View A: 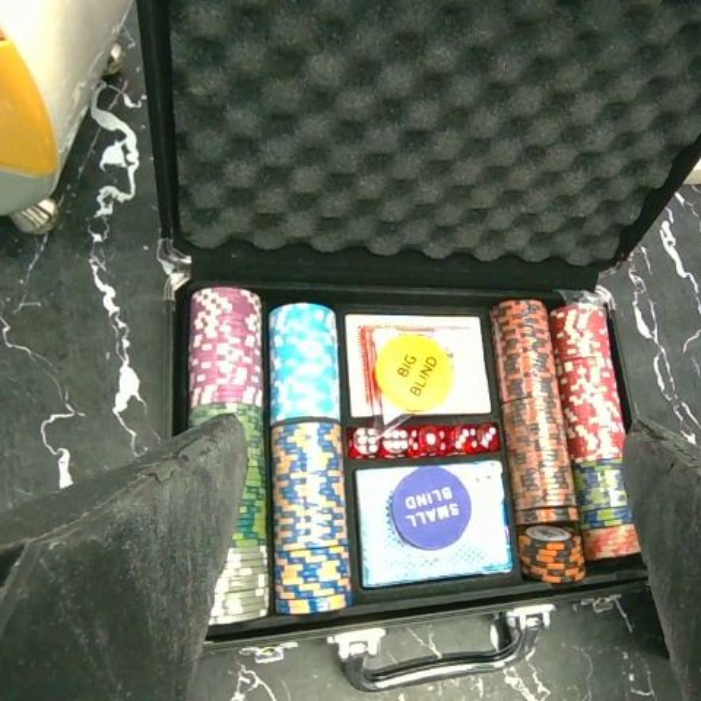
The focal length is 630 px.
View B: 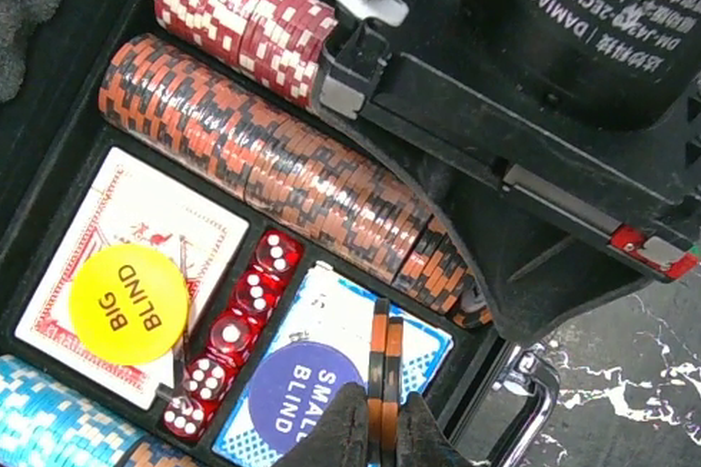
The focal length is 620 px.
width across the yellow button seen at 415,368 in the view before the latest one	50 mm.
